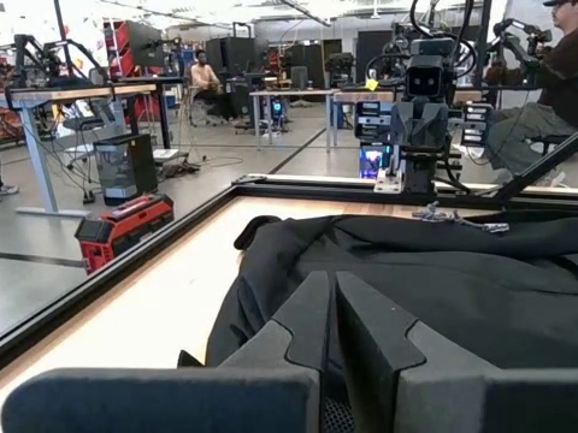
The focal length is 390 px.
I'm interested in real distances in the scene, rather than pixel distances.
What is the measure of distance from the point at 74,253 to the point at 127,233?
510 millimetres

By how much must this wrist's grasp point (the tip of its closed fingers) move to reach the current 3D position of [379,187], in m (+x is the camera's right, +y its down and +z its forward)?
(0.148, -0.072, 0.578)

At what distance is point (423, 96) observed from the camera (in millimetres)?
514

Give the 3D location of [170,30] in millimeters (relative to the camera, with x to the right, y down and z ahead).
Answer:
(-1309, -2055, 4327)

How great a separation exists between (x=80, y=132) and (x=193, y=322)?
10.988ft

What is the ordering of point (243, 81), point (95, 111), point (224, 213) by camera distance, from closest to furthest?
point (224, 213) < point (95, 111) < point (243, 81)

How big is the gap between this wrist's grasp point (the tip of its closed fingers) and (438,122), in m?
0.463

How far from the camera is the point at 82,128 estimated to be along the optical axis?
10.719ft

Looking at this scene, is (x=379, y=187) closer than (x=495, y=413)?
No

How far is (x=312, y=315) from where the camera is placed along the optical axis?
75 millimetres

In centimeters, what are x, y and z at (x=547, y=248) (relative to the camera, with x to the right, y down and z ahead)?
(25.5, 3.1, 37.5)

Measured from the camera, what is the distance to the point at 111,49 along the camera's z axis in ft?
10.996

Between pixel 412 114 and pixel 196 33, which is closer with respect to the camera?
pixel 412 114

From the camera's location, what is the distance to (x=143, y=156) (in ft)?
10.440

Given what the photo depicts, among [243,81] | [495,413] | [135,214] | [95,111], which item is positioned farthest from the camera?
[243,81]

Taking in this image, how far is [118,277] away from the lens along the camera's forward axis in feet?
1.492

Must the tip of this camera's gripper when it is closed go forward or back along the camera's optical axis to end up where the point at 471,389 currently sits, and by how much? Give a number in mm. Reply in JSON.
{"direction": "back", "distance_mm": 70}

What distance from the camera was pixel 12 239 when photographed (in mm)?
2503

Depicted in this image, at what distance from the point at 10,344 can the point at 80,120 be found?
3378 millimetres

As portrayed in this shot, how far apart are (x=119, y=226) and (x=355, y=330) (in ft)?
6.891

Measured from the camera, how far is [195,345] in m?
0.346

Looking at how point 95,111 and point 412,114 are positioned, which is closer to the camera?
point 412,114

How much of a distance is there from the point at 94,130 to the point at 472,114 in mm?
3346

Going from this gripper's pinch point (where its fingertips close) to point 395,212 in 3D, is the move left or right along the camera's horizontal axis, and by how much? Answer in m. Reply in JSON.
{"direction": "right", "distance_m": 0.160}

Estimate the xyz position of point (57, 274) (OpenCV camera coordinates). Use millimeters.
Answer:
(-1238, 312, 2094)

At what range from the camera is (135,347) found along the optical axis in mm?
349

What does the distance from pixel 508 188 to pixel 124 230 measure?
1.842 m
